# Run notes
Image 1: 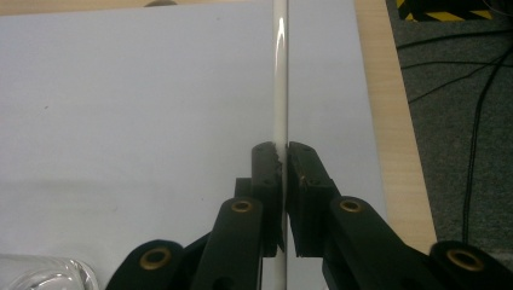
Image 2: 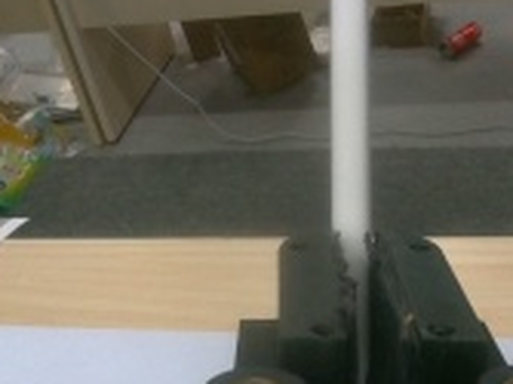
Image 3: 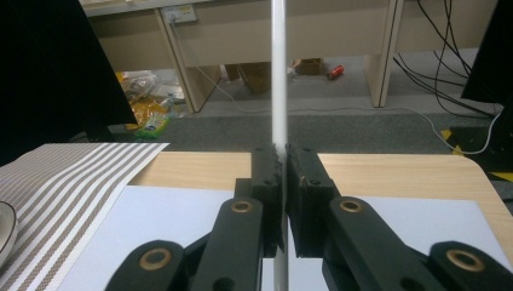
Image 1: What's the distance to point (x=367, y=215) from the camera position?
0.066 m
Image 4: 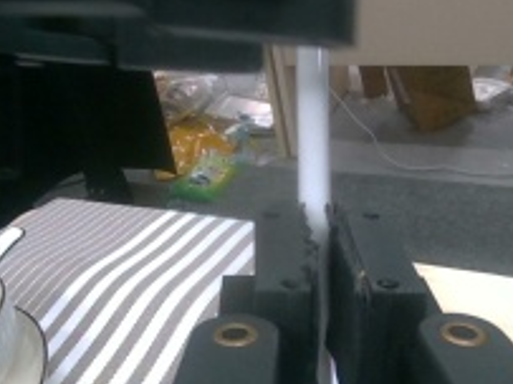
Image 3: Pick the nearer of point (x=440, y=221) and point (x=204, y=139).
Point (x=440, y=221)
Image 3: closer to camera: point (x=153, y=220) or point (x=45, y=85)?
Point (x=153, y=220)
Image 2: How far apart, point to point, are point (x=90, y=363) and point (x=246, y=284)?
0.104 m
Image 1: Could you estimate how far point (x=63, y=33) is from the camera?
0.274 m
